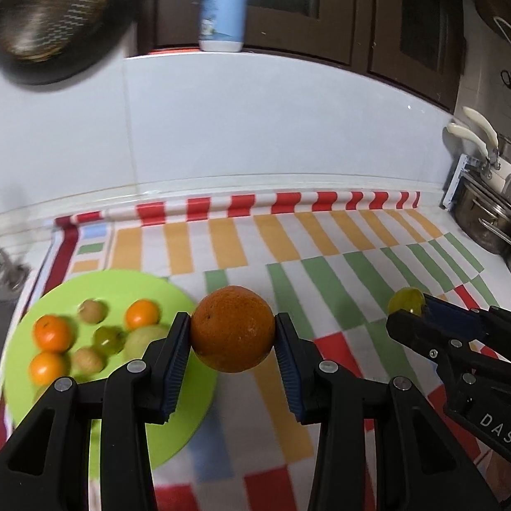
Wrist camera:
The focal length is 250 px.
Compute the depth of the large orange near (231,321) in camera coordinates.
10.0 centimeters
gripper aperture needed for the large orange near (231,321)?
3.6 centimeters
How far off is the green plate near (116,287) from whoever took this picture?
25.9 centimeters
